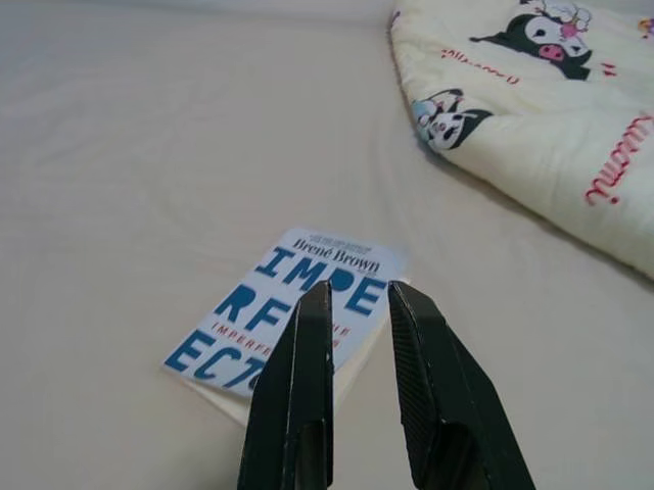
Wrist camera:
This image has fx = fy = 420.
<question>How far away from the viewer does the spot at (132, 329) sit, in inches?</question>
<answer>14.7 in</answer>
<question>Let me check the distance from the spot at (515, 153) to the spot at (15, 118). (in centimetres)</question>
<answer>64.3 cm</answer>
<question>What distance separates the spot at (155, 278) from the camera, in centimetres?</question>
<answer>40.9 cm</answer>
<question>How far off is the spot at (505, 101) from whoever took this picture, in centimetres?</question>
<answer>58.3 cm</answer>
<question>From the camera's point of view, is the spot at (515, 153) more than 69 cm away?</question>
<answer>no</answer>
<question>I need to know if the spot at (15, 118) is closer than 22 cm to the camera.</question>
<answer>no</answer>
